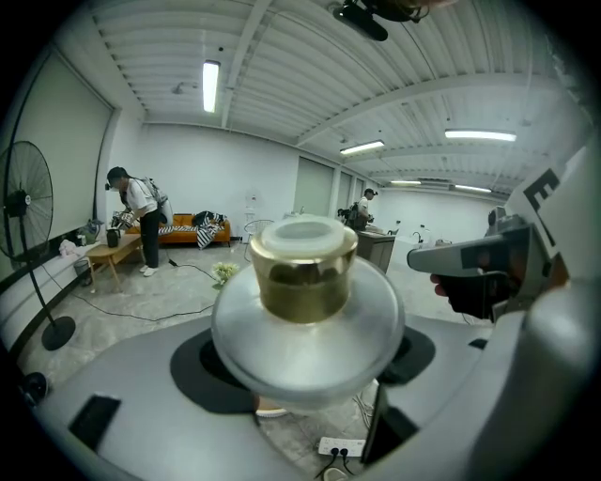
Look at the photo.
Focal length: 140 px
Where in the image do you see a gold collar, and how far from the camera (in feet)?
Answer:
[305, 283], 0.2 feet
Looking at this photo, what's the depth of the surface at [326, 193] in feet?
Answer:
approx. 15.4 feet
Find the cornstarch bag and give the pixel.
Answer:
not found
